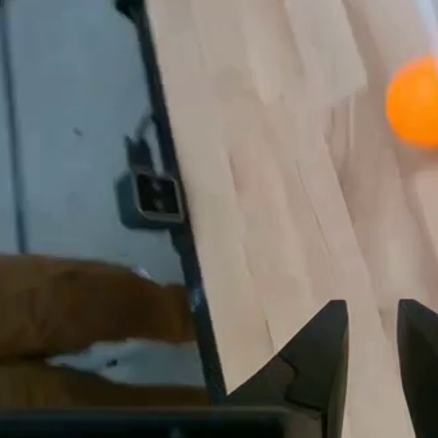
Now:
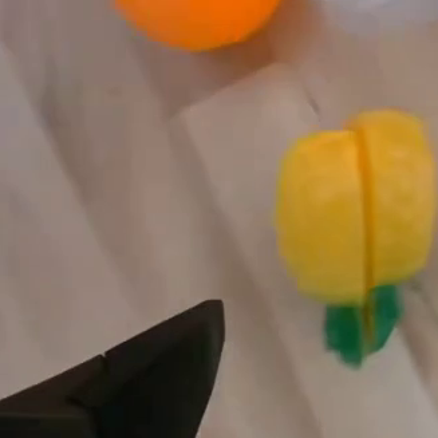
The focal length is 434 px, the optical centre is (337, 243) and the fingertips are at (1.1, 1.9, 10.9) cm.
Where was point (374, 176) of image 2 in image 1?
out of view
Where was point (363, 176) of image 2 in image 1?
out of view
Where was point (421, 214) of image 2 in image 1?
out of view
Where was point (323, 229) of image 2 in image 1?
out of view
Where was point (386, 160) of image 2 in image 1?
out of view
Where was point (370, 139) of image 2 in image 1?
out of view
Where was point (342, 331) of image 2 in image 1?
out of view
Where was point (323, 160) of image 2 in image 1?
out of view
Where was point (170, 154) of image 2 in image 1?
[402, 197]
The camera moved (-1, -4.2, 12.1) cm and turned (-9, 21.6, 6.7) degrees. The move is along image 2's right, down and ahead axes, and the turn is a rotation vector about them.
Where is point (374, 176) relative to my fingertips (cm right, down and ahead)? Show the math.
Match in image 1: out of view, so can't triangulate
Depth ≈ 11.1 cm
Right of the camera = (x − centre x) × depth ÷ focal length = (374 − 337) × 11.1 ÷ 434 = 0.9 cm
Down from the camera = (y − centre y) × depth ÷ focal length = (176 − 243) × 11.1 ÷ 434 = -1.7 cm
From the fingertips = (right, down, depth) − fingertips = (0.9, -1.7, 11.1) − (1.1, 1.9, 10.9) = (-0.2, -3.6, 0.2) cm
Is that point where the fingertips would close? no
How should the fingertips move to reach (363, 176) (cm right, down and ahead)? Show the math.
Match in image 1: out of view, so can't triangulate
Depth ≈ 11.2 cm
Right of the camera = (x − centre x) × depth ÷ focal length = (363 − 337) × 11.2 ÷ 434 = 0.7 cm
Down from the camera = (y − centre y) × depth ÷ focal length = (176 − 243) × 11.2 ÷ 434 = -1.7 cm
From the fingertips = (right, down, depth) − fingertips = (0.7, -1.7, 11.2) − (1.1, 1.9, 10.9) = (-0.4, -3.6, 0.3) cm
Is that point where the fingertips would close? no
